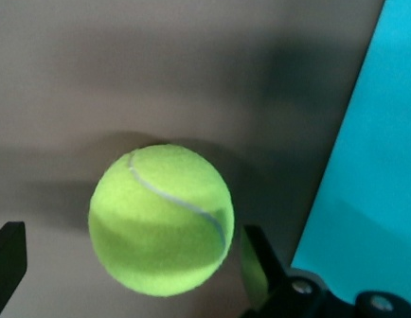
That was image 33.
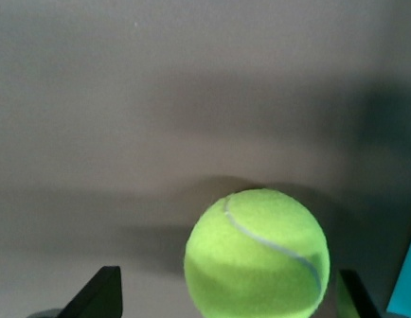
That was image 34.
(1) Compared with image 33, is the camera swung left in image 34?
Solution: Yes
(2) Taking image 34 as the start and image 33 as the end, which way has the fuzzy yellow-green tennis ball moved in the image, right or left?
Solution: Left
